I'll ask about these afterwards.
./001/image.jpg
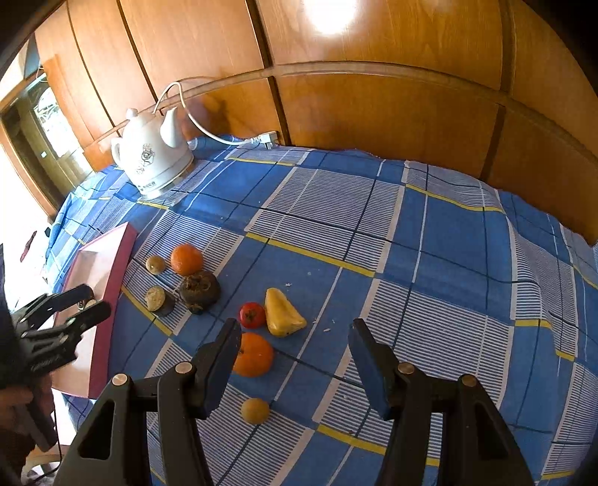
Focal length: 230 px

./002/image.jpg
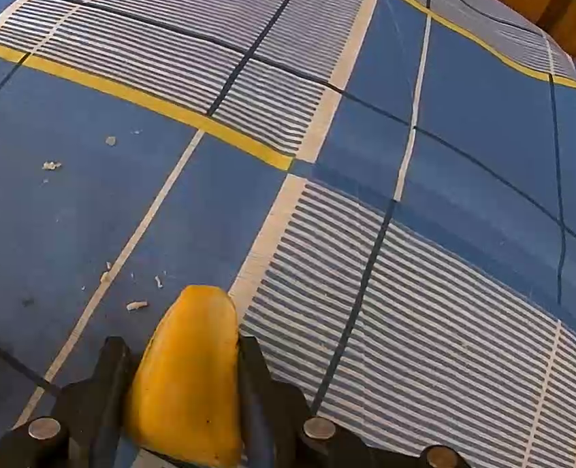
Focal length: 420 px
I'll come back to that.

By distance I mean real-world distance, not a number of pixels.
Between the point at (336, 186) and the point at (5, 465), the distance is 13.5 cm.
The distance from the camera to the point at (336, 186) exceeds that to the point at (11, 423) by 6.0 cm.
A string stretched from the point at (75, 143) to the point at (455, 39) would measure 21.8 cm.
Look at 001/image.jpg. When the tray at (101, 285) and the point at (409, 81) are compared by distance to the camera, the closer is the point at (409, 81).
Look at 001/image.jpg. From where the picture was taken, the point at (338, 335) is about 20.1 cm away.
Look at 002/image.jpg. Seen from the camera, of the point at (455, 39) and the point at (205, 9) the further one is the point at (455, 39).
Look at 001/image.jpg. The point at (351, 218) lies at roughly 27.6 cm from the camera.
